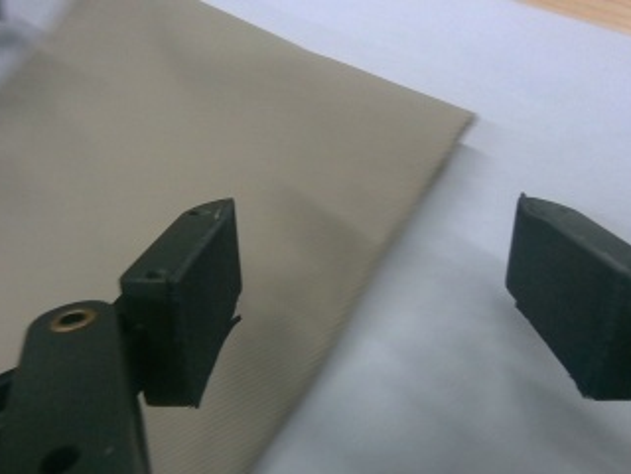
what depth is the surface at <594, 315> at
Give it in cm. Answer in a sentence.

It's roughly 6.9 centimetres from the lens.

Compute the depth of the surface at <56, 147> in camera coordinates. Give it in cm. Answer in a sentence.

That's 17.5 centimetres.

Let me know the depth of the surface at <58, 289>. Give it in cm. Tell me briefly.

Close to 14.6 centimetres.

Which is closer to where the photo was taken from, the surface at <186, 188> or the surface at <115, 107>? Answer in a sentence.

I'd say the surface at <186, 188>.

